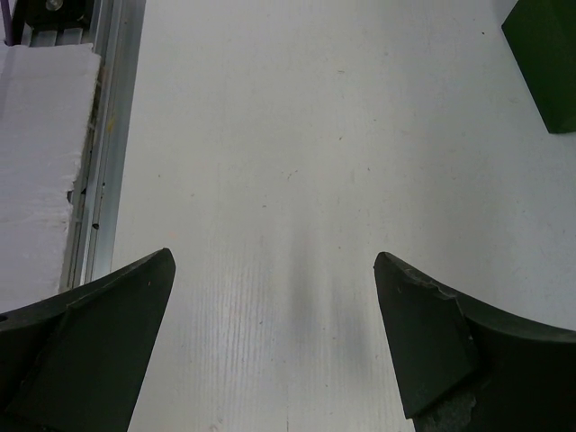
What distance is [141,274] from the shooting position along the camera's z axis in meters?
0.119

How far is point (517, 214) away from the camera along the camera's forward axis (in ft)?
0.906

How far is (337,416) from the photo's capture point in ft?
0.843

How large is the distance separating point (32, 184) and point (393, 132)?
336 millimetres

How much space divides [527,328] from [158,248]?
279 mm

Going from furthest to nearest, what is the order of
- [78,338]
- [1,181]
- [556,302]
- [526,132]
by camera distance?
[1,181] → [526,132] → [556,302] → [78,338]

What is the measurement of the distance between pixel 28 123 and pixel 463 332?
0.421m

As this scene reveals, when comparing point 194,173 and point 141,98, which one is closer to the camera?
point 194,173

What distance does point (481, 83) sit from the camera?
30.6 centimetres

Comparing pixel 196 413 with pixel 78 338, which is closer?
pixel 78 338

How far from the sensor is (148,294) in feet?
0.409

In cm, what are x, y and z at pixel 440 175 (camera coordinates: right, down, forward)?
(12.6, -3.8, 29.0)

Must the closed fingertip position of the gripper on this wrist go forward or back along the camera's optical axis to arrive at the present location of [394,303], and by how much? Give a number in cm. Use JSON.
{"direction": "back", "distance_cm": 2.3}

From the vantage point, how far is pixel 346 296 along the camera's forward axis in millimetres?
276

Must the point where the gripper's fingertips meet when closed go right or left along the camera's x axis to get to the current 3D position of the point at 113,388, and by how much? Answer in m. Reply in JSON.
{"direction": "left", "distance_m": 0.044}

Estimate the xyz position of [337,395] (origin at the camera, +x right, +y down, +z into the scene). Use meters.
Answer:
(0.037, 0.129, 0.260)

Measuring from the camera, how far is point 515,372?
61mm

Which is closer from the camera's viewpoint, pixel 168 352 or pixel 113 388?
pixel 113 388

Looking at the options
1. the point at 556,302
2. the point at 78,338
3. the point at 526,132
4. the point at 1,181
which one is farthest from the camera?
the point at 1,181

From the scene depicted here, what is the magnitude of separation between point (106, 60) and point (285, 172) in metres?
0.238

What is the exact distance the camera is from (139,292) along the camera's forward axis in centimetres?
11.8

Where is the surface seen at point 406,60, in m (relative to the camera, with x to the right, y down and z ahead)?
(0.108, -0.146, 0.319)

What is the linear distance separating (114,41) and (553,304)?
0.478 meters

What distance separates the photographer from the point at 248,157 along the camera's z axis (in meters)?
0.313

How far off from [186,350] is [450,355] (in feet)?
0.784

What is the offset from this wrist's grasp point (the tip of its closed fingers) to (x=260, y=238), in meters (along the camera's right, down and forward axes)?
(-0.017, -0.003, 0.145)

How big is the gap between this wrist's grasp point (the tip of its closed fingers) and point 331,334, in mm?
146
